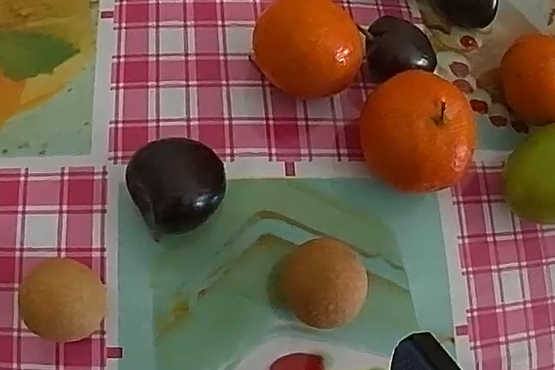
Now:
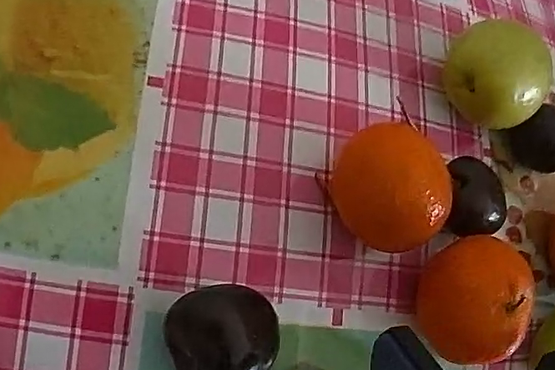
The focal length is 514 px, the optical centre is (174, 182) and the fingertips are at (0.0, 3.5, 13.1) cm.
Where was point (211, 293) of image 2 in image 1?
[156, 144]
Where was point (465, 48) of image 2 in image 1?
out of view
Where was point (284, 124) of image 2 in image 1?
[216, 24]
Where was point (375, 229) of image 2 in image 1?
[295, 78]
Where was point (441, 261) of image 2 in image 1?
[371, 100]
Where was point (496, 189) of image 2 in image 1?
[423, 41]
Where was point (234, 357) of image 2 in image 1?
[183, 194]
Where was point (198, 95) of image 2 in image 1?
[142, 17]
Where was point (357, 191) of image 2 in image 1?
[271, 50]
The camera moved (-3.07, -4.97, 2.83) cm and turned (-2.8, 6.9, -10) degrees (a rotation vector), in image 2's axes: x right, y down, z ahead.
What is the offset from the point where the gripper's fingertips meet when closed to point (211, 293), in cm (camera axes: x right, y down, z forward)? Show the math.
In image 1: (156, 144)
Lens distortion: small
Without the rotation = (156, 144) rotated by (2.8, -6.9, 10) degrees = (103, 110)
Parallax in y = 110 - 293 = -183 px
Pixels from centre = 110 - 182 = -72 px
Depth = (focal length × move down - pixels from centre × move ahead) / parallax = (514 × (-4.97) - (-72) × 2.83) / (-183) = (-2554.58 - (-203.76)) / (-183) = -2350.82 / (-183) = 12.8 cm
Right of the camera = (x - centre x) × depth / focal length = (211 - 174) × 12.8 / 514 = 0.9 cm
Down from the camera = (y - centre y) × depth / focal length = (293 - 182) × 12.8 / 514 = 2.8 cm
From the fingertips = (right, down, depth) - fingertips = (0.9, 2.8, 12.8) - (0.0, 3.5, 13.1) = (0.9, -0.7, -0.3) cm
Between the fingers? yes
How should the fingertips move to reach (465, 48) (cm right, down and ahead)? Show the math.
In image 1: out of view, so can't triangulate
Depth by eye ≈ 15.2 cm
Right of the camera ≈ 10.0 cm
Down from the camera ≈ -4.6 cm
From the fingertips = (right, down, depth) - fingertips = (10.0, -4.6, 15.2) - (0.0, 3.5, 13.1) = (10.0, -8.1, 2.1) cm
Between the fingers? no
